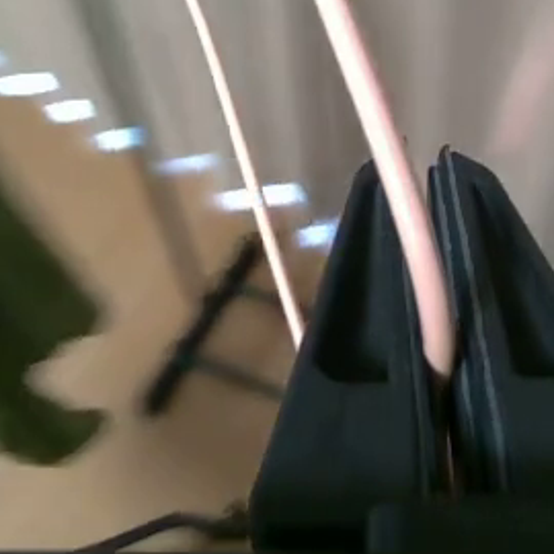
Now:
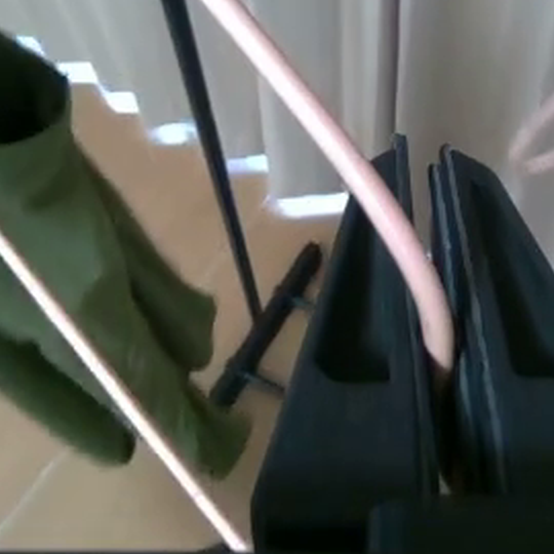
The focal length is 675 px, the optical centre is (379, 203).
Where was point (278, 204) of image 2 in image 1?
[218, 198]
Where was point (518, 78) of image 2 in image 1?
[418, 58]
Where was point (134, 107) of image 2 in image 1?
[77, 115]
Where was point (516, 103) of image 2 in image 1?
[420, 82]
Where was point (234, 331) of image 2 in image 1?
[169, 320]
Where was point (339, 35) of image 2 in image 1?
[257, 28]
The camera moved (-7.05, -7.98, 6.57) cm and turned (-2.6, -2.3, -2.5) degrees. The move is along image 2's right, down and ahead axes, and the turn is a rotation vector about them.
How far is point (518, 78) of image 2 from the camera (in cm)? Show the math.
Match in image 1: (418, 58)
Lens distortion: small
With the camera's turn undone = (418, 58) rotated by (2.6, 2.3, 2.5) degrees = (453, 28)
Disparity in x = 453 − 518 = -65 px
Pixels from centre = 453 − 379 = 74 px
Depth = (focal length × move right − pixels from centre × move ahead) / disparity = (675 × (-7.05) − 74 × 6.57) / (-65) = (-4758.75 − 486.18) / (-65) = -5244.93 / (-65) = 80.7 cm
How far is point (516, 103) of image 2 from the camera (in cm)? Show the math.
Match in image 1: (420, 82)
Lens distortion: small
With the camera's turn undone = (420, 82) rotated by (2.6, 2.3, 2.5) degrees = (454, 52)
Disparity in x = 454 − 516 = -62 px
Pixels from centre = 454 − 379 = 75 px
Depth = (focal length × move right − pixels from centre × move ahead) / disparity = (675 × (-7.05) − 75 × 6.57) / (-62) = (-4758.75 − 492.75) / (-62) = -5251.5 / (-62) = 84.7 cm
